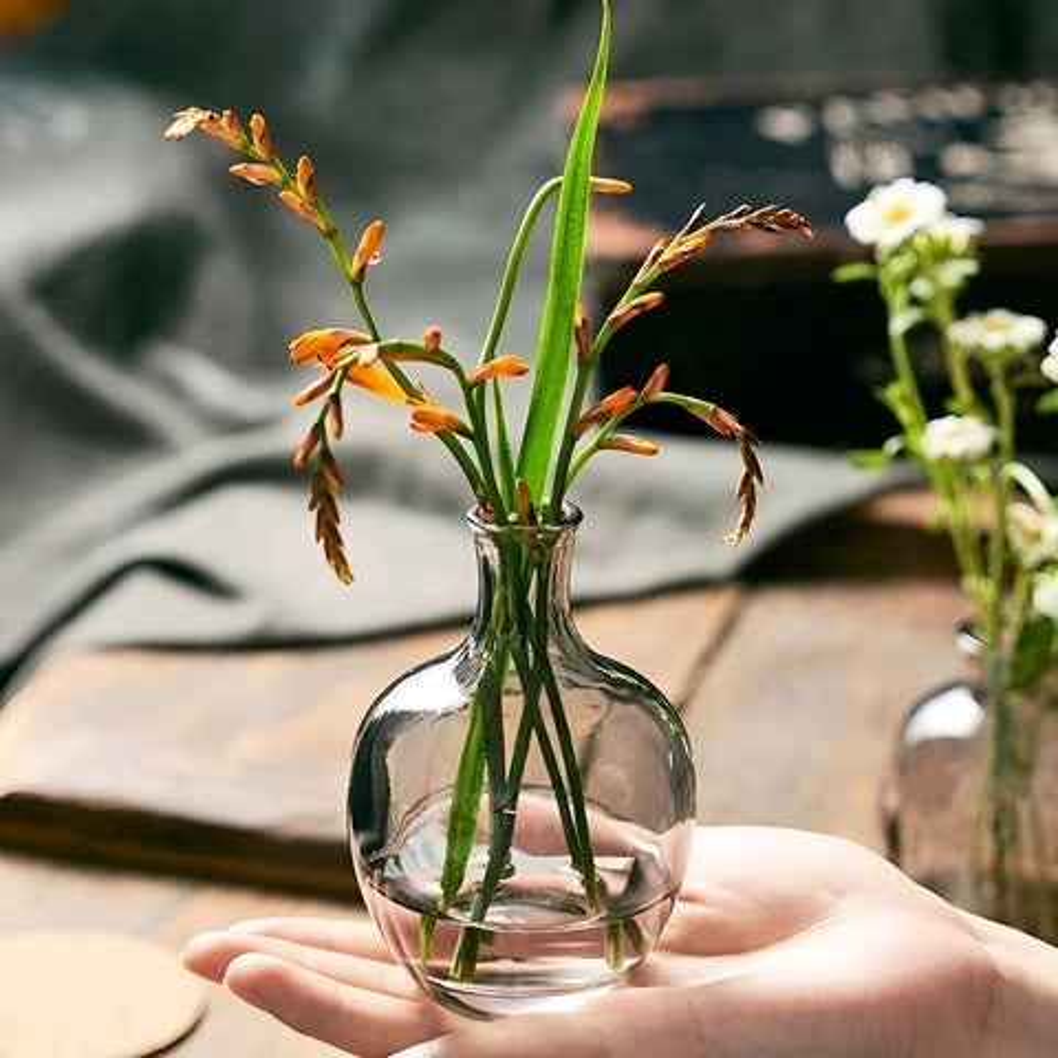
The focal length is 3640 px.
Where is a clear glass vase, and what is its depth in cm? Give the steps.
Position in the image: (521, 796)
Endpoints: (512, 1012), (530, 527)
Size in pixels = √((530 - 512)² + (1012 - 527)²) = 485 px
Real size ≈ 10.8 cm
Distance from the camera = focal length · real size / size in pixels = 3640 · 10.8 / 485 = 81.1 cm
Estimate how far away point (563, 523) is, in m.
0.783
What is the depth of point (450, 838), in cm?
80.6
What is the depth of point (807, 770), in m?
1.123
